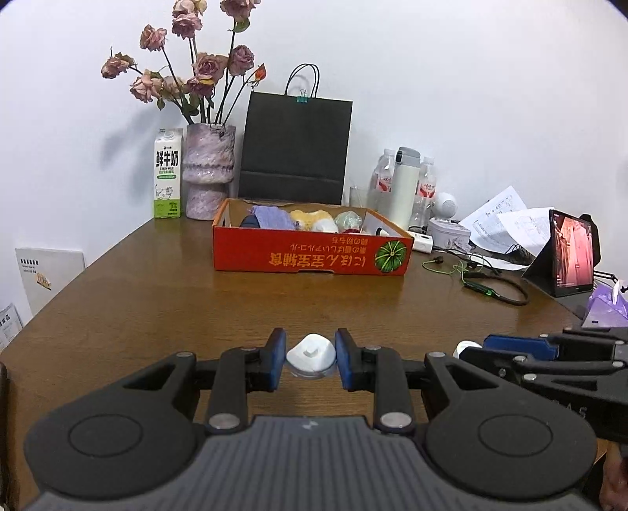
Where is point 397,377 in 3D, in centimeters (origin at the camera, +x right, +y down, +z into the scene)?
(2.6, 3.4, 8.1)

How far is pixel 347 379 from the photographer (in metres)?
0.098

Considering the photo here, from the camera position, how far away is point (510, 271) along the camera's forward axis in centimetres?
60.1

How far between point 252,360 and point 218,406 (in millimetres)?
36

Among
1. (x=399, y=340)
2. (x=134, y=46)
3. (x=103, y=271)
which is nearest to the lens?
(x=399, y=340)

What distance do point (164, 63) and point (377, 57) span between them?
61.4 centimetres

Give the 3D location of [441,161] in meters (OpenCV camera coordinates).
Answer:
(0.404, -0.317, 0.812)

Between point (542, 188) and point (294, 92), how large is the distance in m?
0.993

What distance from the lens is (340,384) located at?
9.95 inches

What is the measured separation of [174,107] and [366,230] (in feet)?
2.068

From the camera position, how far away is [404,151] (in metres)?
0.657

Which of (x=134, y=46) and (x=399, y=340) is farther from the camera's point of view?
(x=134, y=46)

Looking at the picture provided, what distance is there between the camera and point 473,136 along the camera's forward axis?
30.93 inches

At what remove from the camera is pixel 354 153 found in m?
0.785

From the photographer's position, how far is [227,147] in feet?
2.140

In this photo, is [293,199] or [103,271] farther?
[293,199]

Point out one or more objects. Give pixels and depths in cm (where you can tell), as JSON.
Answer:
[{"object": "tablet", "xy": [571, 254]}, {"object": "milk carton", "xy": [168, 173], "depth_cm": 65.4}, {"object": "wooden table", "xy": [157, 299], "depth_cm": 34.5}, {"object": "purple cloth", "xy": [273, 218], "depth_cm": 54.3}, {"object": "red cardboard box", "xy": [310, 258], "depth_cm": 45.7}, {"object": "black paper bag", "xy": [296, 149], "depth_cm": 66.8}]

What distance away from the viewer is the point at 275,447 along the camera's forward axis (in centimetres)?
5.1
